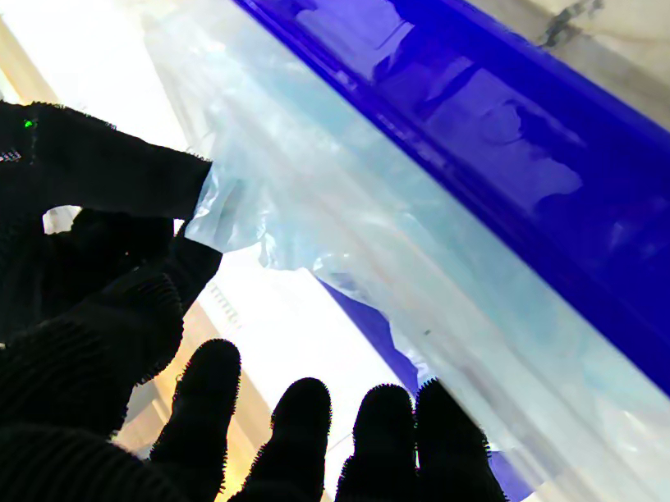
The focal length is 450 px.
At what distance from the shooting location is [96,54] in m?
0.548

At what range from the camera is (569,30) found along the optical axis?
0.110 meters

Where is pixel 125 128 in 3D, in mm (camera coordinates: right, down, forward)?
(-255, -150, 519)

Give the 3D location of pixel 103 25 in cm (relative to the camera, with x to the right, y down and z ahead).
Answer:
(-30.4, -29.9, 56.2)

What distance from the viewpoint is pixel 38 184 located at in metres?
0.113

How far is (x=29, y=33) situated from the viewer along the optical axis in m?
0.553

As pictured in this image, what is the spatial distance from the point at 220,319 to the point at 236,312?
0.019 m

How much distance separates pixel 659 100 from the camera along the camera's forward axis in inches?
4.07

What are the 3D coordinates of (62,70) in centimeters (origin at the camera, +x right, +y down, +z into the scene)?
(-35.1, -23.5, 54.0)

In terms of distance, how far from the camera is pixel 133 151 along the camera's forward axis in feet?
0.416

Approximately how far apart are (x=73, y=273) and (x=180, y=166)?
0.060 metres

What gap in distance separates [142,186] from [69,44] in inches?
22.55

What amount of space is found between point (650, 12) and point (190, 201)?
0.376 feet

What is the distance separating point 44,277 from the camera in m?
0.134

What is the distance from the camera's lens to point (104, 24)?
562 mm

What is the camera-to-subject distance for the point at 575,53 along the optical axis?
11.1cm
